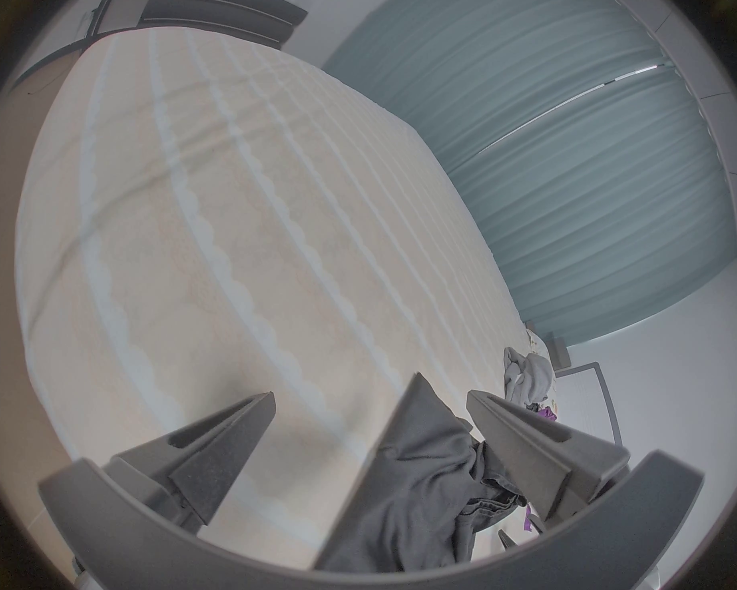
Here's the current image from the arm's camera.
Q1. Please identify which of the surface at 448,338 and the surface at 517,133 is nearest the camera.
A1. the surface at 448,338

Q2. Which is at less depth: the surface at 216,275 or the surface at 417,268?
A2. the surface at 216,275

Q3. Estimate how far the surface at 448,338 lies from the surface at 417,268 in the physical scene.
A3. around 12.1 centimetres

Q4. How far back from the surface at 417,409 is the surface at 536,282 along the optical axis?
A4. around 108.0 centimetres

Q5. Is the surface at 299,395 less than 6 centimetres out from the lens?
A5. no

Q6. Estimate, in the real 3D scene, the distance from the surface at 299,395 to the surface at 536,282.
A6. around 172.6 centimetres

